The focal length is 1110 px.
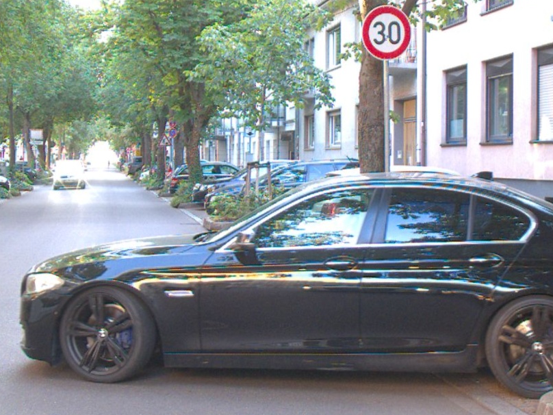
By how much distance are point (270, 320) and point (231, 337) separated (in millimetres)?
287

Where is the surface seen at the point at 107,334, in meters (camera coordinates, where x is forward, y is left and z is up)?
(7.76, 1.18, -0.85)

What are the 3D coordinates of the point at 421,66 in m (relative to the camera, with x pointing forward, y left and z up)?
(32.20, -4.22, 3.94)

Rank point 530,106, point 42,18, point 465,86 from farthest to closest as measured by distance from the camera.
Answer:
point 42,18 → point 465,86 → point 530,106

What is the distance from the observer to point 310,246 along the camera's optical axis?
7.62 metres

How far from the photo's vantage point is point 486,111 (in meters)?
27.0

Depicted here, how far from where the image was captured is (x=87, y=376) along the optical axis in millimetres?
7774

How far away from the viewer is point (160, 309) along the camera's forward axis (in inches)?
301

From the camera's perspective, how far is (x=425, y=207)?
766cm

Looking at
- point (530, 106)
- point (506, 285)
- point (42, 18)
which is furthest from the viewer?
point (42, 18)

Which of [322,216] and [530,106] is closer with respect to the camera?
[322,216]

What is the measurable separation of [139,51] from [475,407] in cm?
4126

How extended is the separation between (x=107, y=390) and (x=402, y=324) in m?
2.05

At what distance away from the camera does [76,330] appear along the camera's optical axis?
7783mm

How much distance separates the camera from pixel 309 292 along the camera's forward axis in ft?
24.8

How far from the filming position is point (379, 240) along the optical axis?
7.61m

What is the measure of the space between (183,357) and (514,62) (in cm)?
1841

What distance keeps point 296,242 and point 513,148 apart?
16.8 meters

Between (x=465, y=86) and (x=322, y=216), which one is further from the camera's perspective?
(x=465, y=86)

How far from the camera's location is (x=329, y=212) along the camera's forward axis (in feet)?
25.6

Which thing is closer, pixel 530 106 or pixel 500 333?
pixel 500 333

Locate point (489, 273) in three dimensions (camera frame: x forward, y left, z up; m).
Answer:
(7.53, -1.44, -0.42)

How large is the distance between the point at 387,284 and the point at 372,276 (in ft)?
0.44
